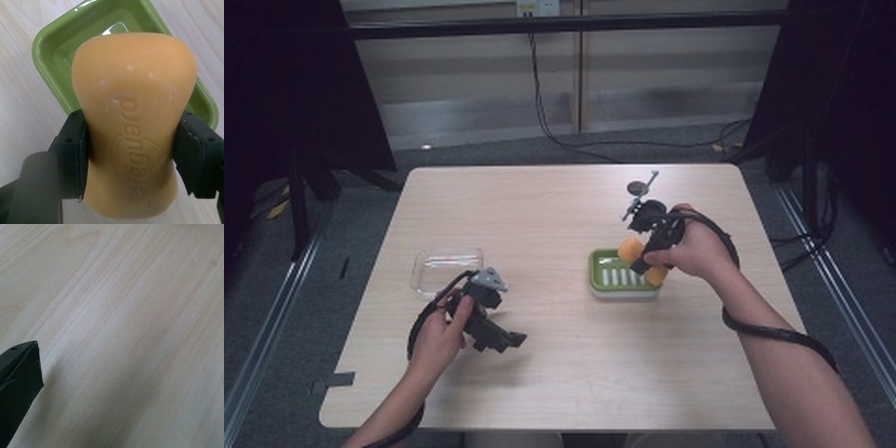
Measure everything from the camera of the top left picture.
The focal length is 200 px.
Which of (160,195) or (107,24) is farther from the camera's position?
(107,24)

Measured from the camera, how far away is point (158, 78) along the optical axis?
0.217ft

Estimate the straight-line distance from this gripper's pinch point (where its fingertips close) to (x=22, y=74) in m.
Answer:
0.116

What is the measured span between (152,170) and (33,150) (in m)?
0.132

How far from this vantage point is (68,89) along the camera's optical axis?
15.2 cm

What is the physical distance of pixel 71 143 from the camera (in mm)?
66

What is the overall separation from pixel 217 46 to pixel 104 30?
10.2cm

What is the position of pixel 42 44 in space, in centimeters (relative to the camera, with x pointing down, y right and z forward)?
(-4.7, -4.9, 14.2)

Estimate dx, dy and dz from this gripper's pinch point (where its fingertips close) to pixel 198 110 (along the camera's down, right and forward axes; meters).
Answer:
(-0.007, 0.057, 0.041)

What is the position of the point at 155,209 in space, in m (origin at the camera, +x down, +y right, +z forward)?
(0.041, 0.018, 0.085)

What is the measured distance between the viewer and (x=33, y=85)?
0.178 metres

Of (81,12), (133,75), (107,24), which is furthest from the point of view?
(107,24)

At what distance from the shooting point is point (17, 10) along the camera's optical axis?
0.178 meters

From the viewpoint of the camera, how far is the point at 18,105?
0.178m

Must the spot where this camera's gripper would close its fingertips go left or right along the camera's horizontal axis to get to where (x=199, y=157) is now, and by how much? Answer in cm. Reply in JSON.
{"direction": "right", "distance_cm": 2.0}

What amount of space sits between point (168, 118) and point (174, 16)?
0.143 meters

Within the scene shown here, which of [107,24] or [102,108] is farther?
[107,24]

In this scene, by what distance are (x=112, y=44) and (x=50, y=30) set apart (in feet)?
0.291

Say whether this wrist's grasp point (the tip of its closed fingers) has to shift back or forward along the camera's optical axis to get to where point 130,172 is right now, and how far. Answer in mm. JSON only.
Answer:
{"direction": "back", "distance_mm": 35}

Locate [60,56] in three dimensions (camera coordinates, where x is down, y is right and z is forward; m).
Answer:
(-0.044, -0.041, 0.162)

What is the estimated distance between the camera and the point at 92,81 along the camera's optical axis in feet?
0.224

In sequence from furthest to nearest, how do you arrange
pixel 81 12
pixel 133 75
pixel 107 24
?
pixel 107 24
pixel 81 12
pixel 133 75

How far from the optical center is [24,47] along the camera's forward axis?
0.584ft

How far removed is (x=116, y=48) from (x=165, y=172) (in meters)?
0.052

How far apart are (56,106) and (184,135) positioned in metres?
0.128

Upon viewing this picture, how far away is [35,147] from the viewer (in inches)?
7.04

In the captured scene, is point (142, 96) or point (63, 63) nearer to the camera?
point (142, 96)
